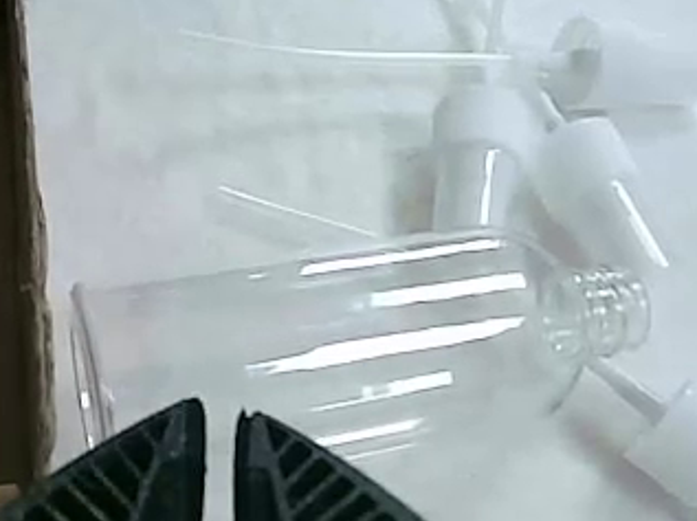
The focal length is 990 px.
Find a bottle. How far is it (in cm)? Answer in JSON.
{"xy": [403, 346], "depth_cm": 21.9}
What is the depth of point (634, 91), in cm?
26.8
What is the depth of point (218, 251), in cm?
22.4
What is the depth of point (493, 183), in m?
0.234
